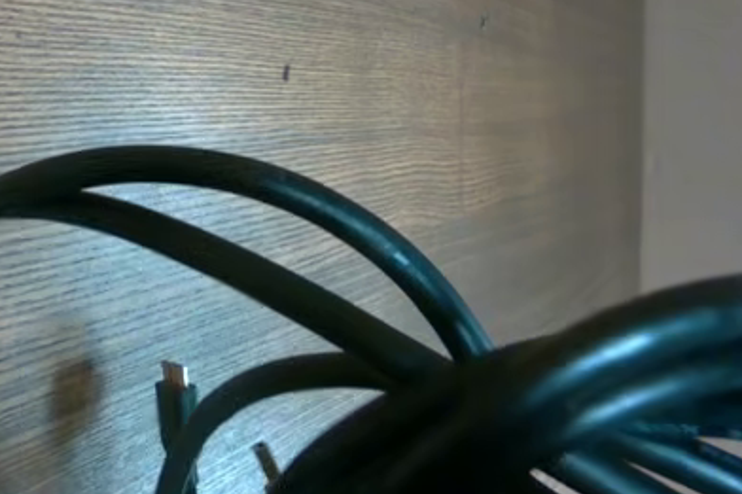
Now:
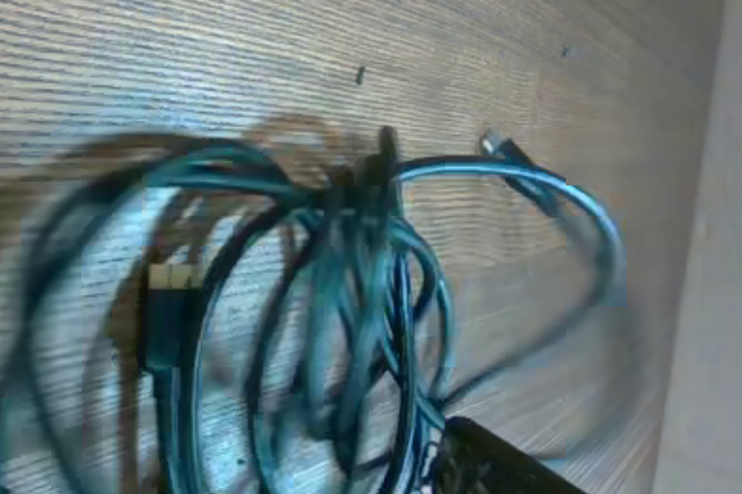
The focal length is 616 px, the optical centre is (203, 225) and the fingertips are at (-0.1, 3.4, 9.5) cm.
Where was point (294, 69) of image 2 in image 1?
[225, 76]
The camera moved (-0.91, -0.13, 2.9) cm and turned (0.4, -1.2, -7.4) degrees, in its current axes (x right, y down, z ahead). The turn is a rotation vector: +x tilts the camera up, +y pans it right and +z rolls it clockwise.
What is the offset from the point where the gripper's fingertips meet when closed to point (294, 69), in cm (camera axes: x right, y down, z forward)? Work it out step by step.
Match in image 1: (225, 76)
Lens distortion: small
With the camera's turn undone = (225, 76) rotated by (-0.4, 1.2, 7.4) degrees = (257, 85)
Shift in x = 257 - 294 = -37 px
Pixels from centre = 257 - 203 = 54 px
Depth = (focal length · move right - pixels from centre · move ahead) / shift = (616 · (-0.91) - 54 · 2.9) / (-37) = (-560.56 - 156.6) / (-37) = -717.16 / (-37) = 19.4 cm
Right of the camera = (x - centre x) · depth / focal length = (294 - 203) · 19.4 / 616 = 2.9 cm
Down from the camera = (y - centre y) · depth / focal length = (69 - 225) · 19.4 / 616 = -4.9 cm
From the fingertips = (right, down, depth) - fingertips = (2.9, -4.9, 19.4) - (-0.1, 3.4, 9.5) = (3.0, -8.3, 9.9) cm
Between the fingers? no
